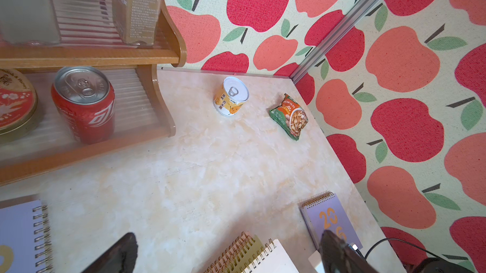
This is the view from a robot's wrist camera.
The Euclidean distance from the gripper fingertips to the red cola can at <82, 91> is 0.230 metres.
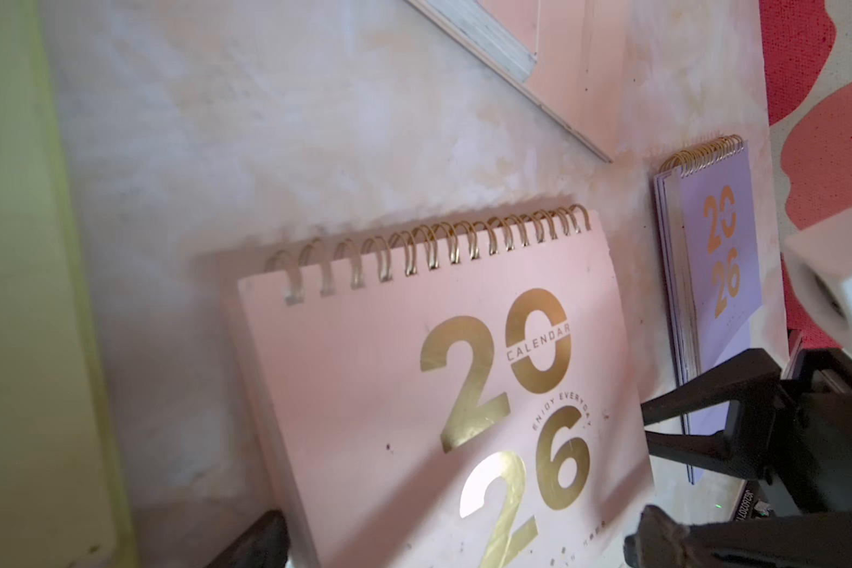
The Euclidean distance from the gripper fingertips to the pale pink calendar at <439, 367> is 0.039 metres.
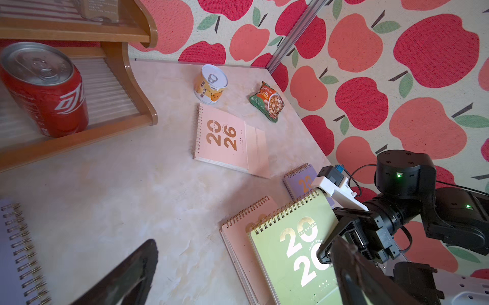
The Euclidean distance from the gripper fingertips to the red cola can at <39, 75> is 0.264 metres.
